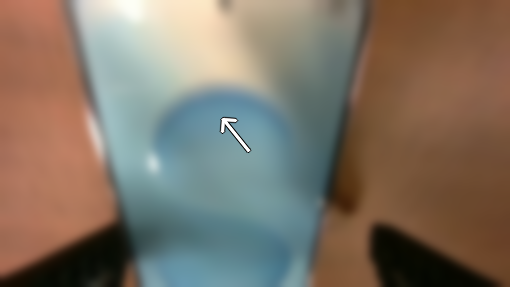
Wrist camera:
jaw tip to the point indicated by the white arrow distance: 5 cm.
